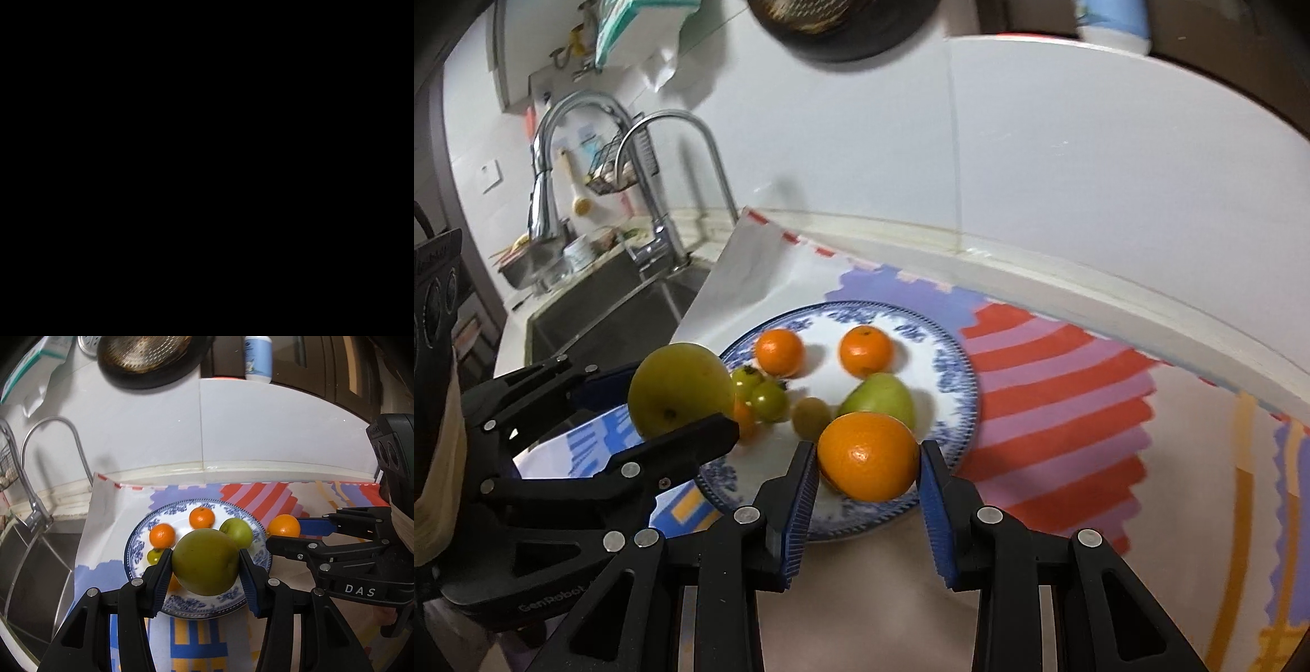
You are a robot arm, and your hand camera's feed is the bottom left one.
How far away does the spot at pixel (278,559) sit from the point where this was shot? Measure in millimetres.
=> 209 millimetres
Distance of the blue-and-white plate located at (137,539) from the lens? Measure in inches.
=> 9.2 inches
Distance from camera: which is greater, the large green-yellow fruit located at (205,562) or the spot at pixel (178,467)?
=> the spot at pixel (178,467)
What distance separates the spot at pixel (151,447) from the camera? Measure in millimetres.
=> 309 millimetres
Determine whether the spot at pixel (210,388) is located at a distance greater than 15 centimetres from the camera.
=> yep
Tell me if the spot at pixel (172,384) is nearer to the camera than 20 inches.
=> yep
